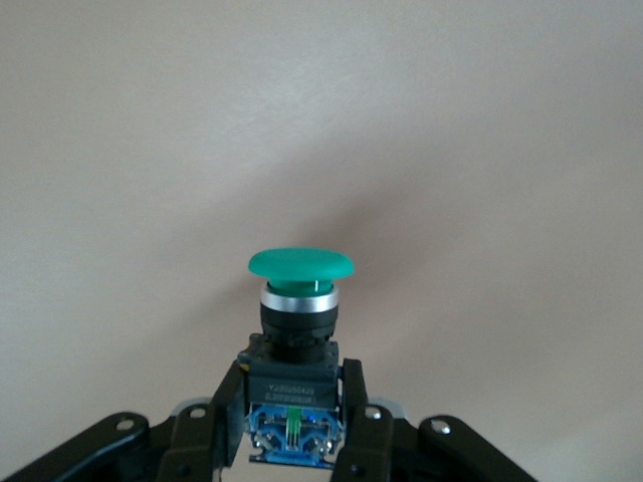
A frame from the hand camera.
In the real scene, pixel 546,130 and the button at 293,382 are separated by 0.302m, point to point.
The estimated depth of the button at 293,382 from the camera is 0.136m.
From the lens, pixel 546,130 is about 0.319m away.
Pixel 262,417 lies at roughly 0.142m from the camera.
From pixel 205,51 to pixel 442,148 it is 0.202m.
